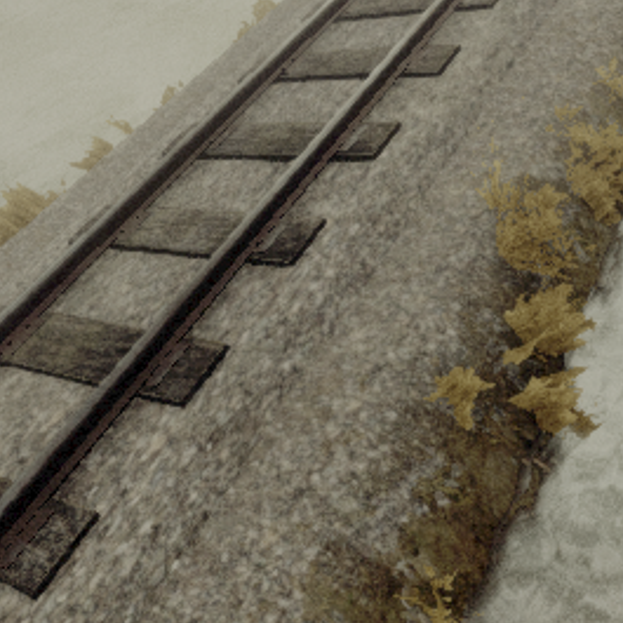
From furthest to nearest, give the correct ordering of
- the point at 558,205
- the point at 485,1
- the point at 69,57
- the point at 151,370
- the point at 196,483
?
the point at 69,57
the point at 485,1
the point at 558,205
the point at 151,370
the point at 196,483

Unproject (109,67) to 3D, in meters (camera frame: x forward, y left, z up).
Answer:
(14.34, 3.39, 4.21)

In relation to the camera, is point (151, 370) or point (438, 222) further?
point (438, 222)

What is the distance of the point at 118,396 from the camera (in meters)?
5.21

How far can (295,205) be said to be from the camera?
6.47 meters

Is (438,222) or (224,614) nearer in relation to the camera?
(224,614)

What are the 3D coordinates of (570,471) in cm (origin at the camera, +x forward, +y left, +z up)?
(461, -169, -104)

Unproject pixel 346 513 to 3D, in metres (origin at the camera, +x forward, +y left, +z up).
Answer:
(4.17, -0.22, -1.15)

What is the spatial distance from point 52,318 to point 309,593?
3.45 meters

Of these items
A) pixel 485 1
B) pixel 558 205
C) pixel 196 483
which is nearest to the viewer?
pixel 196 483

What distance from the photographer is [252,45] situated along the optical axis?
10.1 m

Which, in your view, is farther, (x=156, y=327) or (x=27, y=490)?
(x=156, y=327)

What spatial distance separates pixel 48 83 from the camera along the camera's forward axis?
14.6 meters

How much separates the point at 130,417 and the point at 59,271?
193cm

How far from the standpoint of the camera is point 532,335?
4.94 meters

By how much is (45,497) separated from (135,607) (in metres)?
1.01

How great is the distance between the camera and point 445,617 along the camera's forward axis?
12.9 ft

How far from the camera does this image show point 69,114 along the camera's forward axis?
13057 millimetres

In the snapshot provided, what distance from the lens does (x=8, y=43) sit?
17.5 meters

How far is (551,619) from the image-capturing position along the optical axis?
12.8 feet

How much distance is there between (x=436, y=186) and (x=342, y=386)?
2.20m

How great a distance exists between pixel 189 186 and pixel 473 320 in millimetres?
3432

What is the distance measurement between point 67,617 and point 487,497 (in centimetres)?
243
